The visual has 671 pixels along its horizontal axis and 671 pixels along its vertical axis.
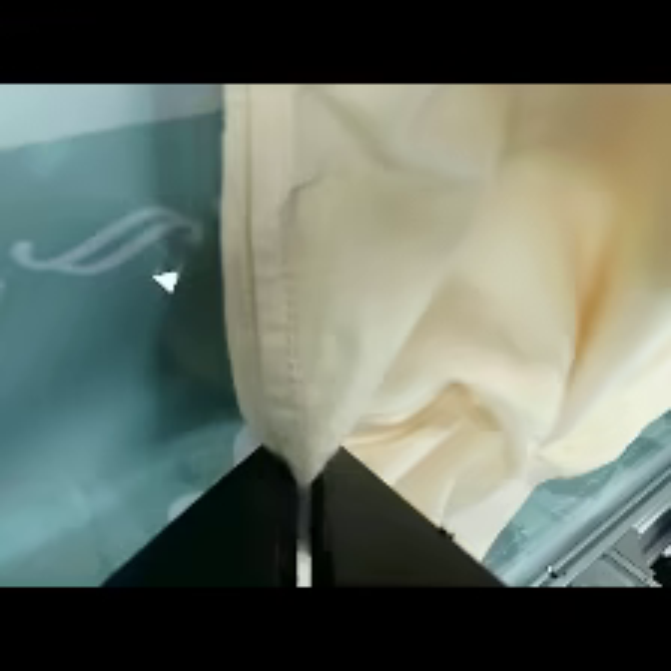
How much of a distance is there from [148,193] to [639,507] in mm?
476

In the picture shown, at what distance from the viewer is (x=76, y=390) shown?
135 millimetres

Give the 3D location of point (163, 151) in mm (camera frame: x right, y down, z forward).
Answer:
(-25, -33, 120)

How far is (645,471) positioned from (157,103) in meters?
0.459

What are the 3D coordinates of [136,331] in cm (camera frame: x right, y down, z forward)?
(-3.3, -0.3, 13.6)

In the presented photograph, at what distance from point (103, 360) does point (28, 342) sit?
0.051 feet

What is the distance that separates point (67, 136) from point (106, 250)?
21 mm

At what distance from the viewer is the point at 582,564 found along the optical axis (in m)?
0.459

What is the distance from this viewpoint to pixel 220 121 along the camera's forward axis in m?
0.123

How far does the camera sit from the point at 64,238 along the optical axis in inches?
4.60

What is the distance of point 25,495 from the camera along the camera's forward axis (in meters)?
0.141

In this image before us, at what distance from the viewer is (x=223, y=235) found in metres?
0.136

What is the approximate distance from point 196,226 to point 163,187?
0.43 inches

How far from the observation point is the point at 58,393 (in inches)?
5.21

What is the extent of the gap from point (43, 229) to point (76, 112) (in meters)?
0.019

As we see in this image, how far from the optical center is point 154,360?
14.3cm

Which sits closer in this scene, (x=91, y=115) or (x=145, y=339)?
(x=91, y=115)

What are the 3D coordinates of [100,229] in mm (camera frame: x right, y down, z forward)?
(-35, -20, 120)

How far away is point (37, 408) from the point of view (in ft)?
0.431
